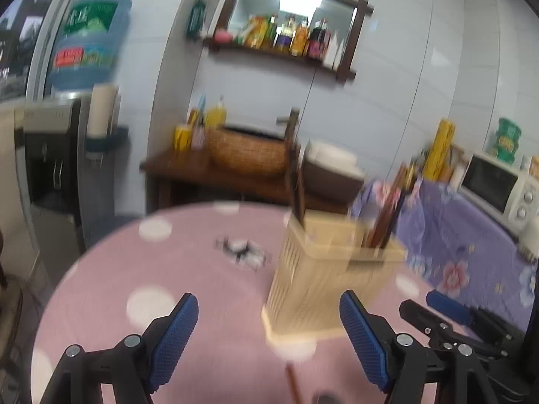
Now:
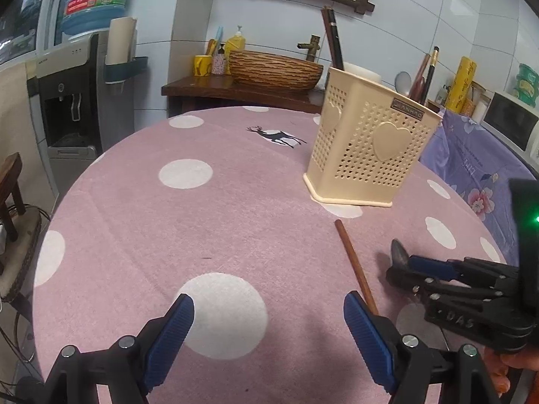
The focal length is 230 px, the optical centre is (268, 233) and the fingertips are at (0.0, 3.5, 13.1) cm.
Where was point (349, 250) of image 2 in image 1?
[294, 396]
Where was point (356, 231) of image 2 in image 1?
[305, 373]
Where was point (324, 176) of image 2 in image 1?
[279, 320]
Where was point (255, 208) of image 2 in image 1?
[211, 356]
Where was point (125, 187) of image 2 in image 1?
[95, 316]
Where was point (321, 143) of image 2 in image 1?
[275, 294]
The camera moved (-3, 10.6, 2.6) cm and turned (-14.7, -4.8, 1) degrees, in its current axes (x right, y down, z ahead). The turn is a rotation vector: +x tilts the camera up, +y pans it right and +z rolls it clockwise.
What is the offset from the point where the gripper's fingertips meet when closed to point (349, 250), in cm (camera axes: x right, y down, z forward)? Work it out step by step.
Same point in image 1: (294, 396)
Lens distortion: too large to triangulate
Estimated depth ≈ 22.0 cm
Right of the camera ≈ 8.0 cm
Down from the camera ≈ 1.7 cm
Offset = (right, down, depth) - fingertips = (8.0, 1.7, 22.0) - (0.0, 3.5, 13.1) = (8.0, -1.8, 8.9) cm
Between the fingers? no
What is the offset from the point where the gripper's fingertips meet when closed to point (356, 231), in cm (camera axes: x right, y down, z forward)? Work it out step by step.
Same point in image 1: (305, 373)
Lens distortion: too large to triangulate
Estimated depth ≈ 24.8 cm
Right of the camera ≈ 9.9 cm
Down from the camera ≈ -0.2 cm
Offset = (right, down, depth) - fingertips = (9.9, -0.2, 24.8) - (0.0, 3.5, 13.1) = (9.9, -3.7, 11.7) cm
Between the fingers? no
